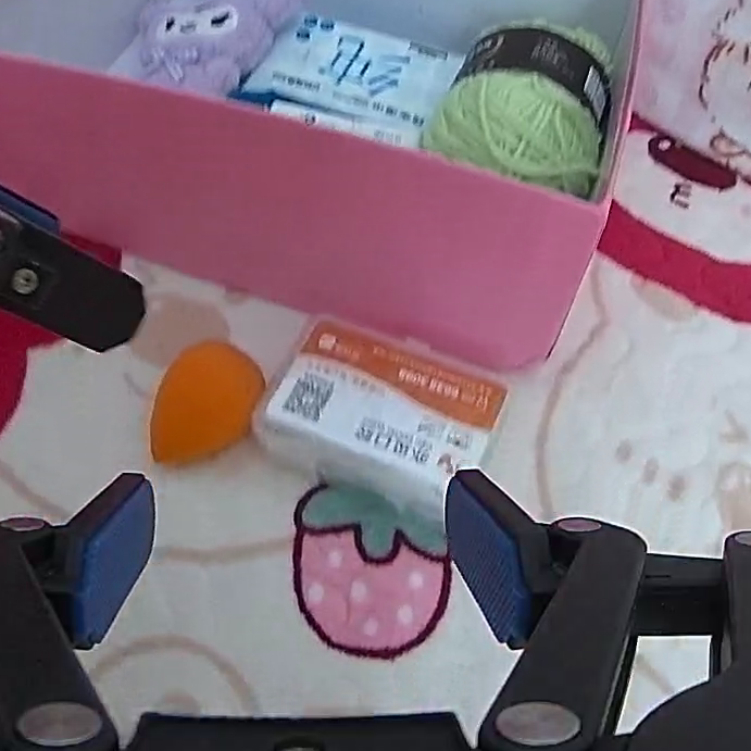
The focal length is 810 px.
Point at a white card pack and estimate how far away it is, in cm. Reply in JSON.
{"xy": [380, 413], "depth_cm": 29.4}
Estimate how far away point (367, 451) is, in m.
0.285
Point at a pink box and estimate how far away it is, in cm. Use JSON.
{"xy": [304, 207], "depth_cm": 30.0}
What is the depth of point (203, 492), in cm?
30.8
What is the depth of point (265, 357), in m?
0.345
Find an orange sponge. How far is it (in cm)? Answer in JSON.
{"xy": [195, 398], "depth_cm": 30.7}
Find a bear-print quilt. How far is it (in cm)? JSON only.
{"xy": [684, 425], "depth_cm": 31.4}
